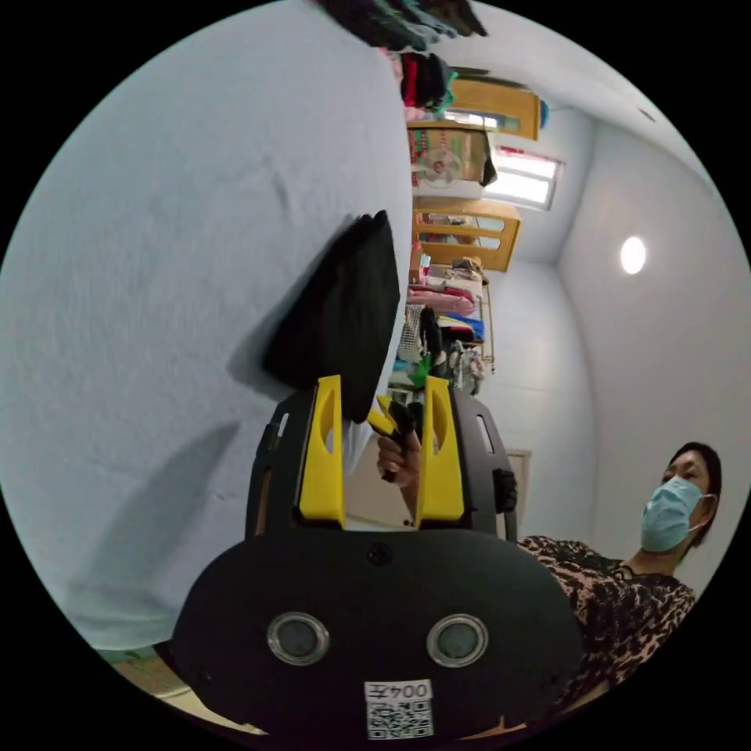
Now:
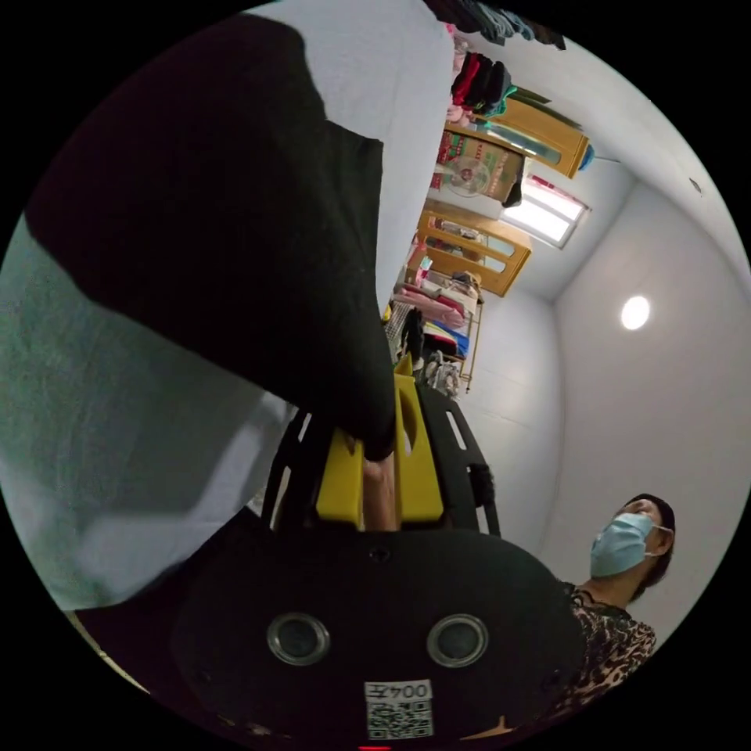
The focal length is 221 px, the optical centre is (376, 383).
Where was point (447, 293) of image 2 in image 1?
[452, 283]
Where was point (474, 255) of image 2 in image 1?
[468, 238]
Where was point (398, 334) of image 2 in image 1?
[417, 335]
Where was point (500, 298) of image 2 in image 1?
[503, 273]
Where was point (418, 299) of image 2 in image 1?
[426, 296]
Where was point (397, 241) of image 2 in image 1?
[402, 262]
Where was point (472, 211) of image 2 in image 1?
[454, 197]
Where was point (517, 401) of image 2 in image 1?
[542, 370]
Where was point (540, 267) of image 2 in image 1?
[533, 233]
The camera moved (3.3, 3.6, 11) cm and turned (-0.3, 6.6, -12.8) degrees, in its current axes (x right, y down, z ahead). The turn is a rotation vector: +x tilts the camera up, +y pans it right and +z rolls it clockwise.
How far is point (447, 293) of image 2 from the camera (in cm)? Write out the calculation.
In image 1: (452, 283)
Lens distortion: too large to triangulate
Estimated depth ≈ 221.0 cm
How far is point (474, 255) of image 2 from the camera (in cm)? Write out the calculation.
In image 1: (468, 238)
Lens distortion: too large to triangulate
Estimated depth ≈ 292.4 cm
